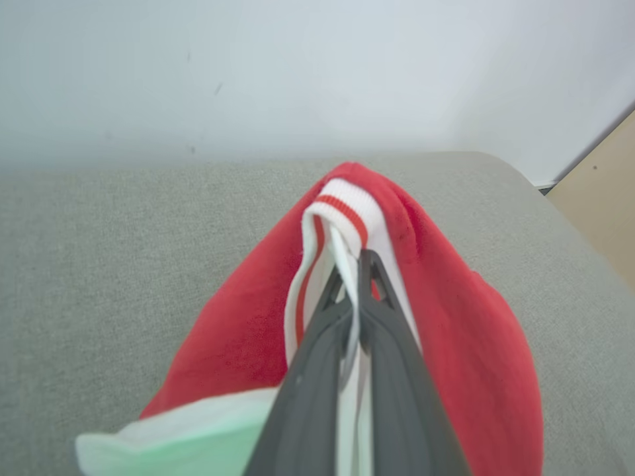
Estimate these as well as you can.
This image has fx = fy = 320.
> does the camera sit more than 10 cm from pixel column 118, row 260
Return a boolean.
True
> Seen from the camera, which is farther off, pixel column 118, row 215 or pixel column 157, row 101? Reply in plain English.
Of pixel column 118, row 215 and pixel column 157, row 101, the camera is farther from pixel column 157, row 101.
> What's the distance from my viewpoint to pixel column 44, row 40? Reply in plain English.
Looking through the camera, pixel column 44, row 40 is about 31.6 cm away.
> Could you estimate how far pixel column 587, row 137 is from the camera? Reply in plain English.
Pixel column 587, row 137 lies at roughly 81.0 cm from the camera.
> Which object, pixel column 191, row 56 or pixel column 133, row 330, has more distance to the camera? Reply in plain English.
Between pixel column 191, row 56 and pixel column 133, row 330, the greater distance from the camera belongs to pixel column 191, row 56.
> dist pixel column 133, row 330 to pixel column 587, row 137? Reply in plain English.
As the crow flies, pixel column 133, row 330 to pixel column 587, row 137 is 110.5 cm.
